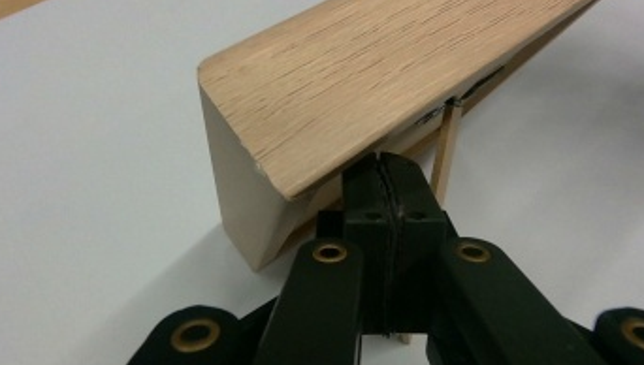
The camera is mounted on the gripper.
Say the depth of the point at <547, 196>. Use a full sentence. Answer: Looking through the camera, the point at <547, 196> is about 0.187 metres away.
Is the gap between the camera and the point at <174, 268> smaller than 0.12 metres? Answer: No
